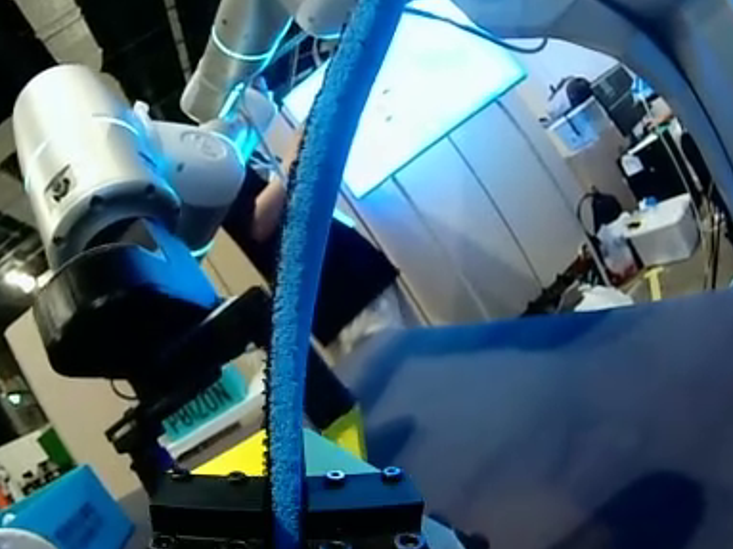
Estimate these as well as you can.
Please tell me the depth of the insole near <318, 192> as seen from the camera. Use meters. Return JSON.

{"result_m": 0.066}

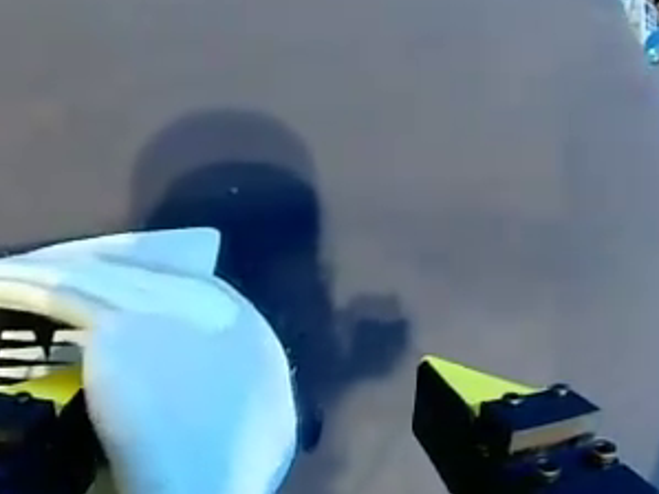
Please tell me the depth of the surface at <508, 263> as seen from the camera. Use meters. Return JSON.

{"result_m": 0.193}

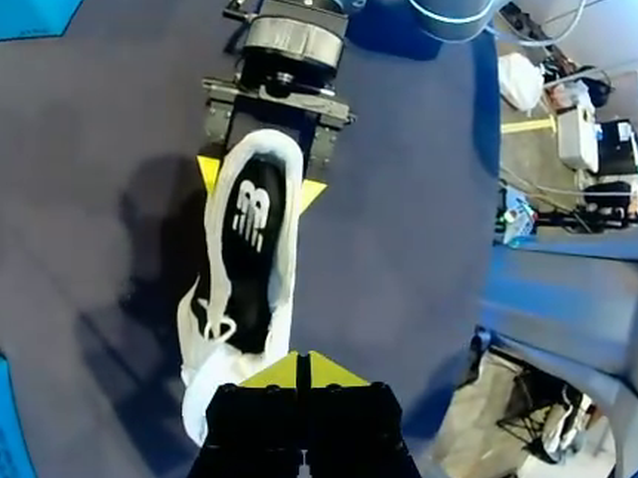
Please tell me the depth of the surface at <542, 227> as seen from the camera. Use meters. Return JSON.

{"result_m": 1.064}

